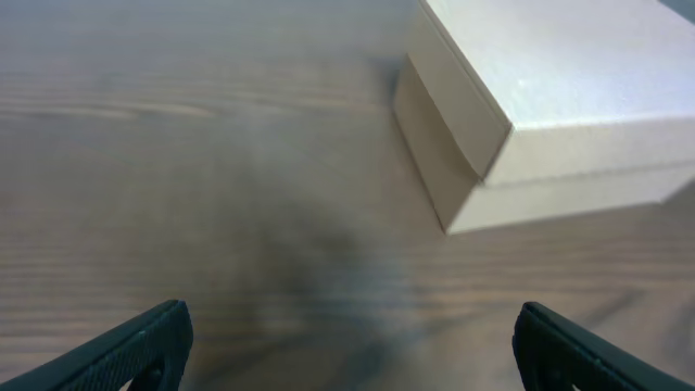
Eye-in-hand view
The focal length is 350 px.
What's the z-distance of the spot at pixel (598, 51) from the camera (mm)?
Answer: ~208 mm
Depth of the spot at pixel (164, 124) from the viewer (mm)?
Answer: ~277 mm
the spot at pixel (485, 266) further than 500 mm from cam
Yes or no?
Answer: no
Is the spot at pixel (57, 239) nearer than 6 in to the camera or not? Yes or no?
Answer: no
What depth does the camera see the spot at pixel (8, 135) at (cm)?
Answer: ~25.5 cm
